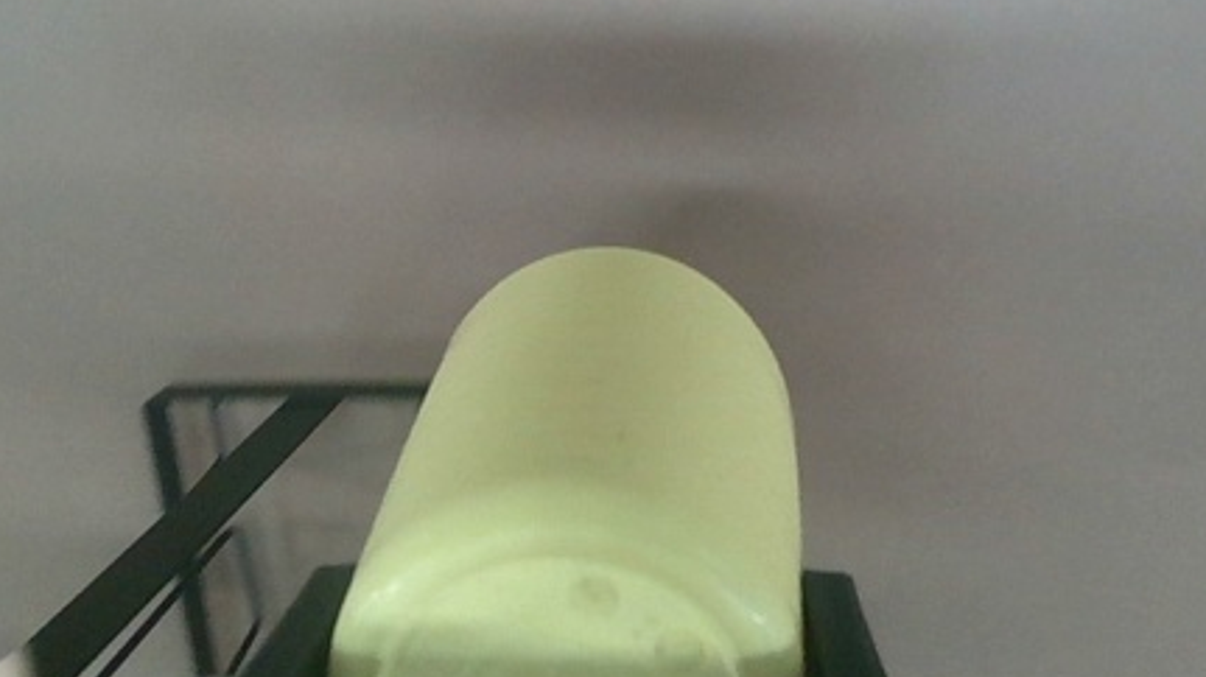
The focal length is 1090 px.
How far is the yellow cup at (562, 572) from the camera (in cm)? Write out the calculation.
Physical size ≈ 5.5 cm
Edge pixels: (356, 572), (801, 572)
Size in the image = 801 − 356 = 445 px
Depth = focal length × physical size / size in the image = 1090 × 5.5 / 445 = 13.5 cm
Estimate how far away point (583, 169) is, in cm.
35.4
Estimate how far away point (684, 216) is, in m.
0.354
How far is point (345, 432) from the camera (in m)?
0.389
